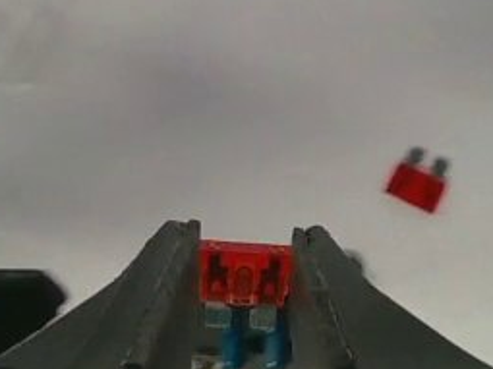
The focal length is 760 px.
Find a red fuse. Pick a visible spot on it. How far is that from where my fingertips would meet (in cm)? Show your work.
Where the fingertips would meet: at (229, 242), depth ~ 14.9 cm
Red fuse: at (414, 184), depth ~ 26.1 cm
Forward = object depth - fingertip depth = 26.1 - 14.9 = 11.2 cm
Right of the fingertips ~ 5.9 cm
Down from the fingertips ~ -0.6 cm
Total distance = sqrt(forward**2 + right**2 + down**2) = sqrt(11.2**2 + 5.9**2 + (-0.6)**2) = 12.7 cm
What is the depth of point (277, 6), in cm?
28.5
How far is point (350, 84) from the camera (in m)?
0.274
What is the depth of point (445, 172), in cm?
26.0
